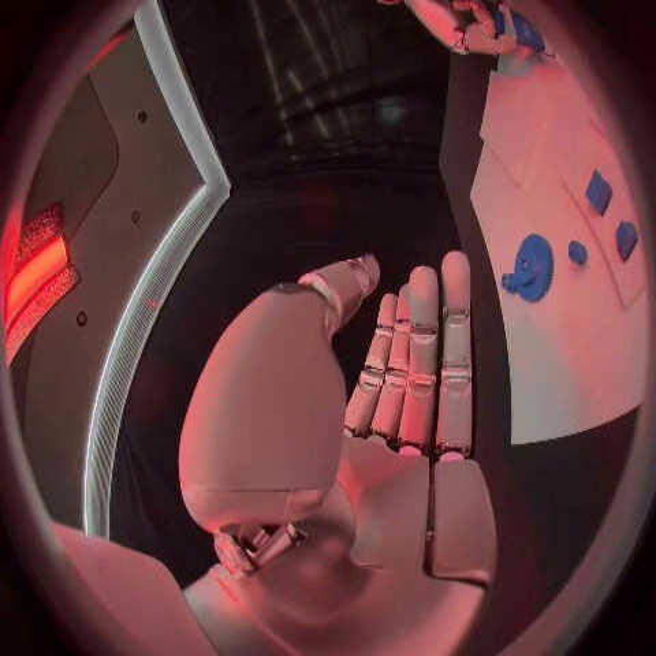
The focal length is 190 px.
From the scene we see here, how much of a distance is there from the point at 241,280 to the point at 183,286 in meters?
0.595

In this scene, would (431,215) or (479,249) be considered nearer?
(479,249)

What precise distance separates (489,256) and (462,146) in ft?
0.722

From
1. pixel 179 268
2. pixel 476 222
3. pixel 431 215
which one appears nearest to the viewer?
pixel 476 222

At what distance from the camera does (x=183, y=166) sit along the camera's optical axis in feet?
3.564

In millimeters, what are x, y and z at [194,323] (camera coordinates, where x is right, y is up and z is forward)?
(-786, 26, 910)

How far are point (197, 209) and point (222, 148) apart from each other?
49.0 centimetres

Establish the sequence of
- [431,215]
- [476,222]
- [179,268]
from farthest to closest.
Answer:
[179,268], [431,215], [476,222]

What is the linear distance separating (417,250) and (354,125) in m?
0.751

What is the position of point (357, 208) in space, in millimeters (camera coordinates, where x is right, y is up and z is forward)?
(147, 527, 929)

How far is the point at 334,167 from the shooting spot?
3.594 feet

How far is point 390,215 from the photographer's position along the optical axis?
86.0 cm

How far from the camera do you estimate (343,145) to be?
3.186 ft

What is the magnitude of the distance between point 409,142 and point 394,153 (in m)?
0.110

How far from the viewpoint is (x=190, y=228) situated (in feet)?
4.038

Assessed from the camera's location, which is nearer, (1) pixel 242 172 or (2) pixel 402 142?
(2) pixel 402 142

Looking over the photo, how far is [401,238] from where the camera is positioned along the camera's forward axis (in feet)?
2.606

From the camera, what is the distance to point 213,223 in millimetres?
1297

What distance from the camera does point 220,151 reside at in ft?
3.902

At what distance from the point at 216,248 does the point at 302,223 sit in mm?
667

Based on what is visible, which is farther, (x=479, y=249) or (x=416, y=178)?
(x=416, y=178)

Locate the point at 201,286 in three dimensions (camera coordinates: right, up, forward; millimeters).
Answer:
(-826, 219, 1015)

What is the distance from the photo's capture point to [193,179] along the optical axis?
3.905 feet
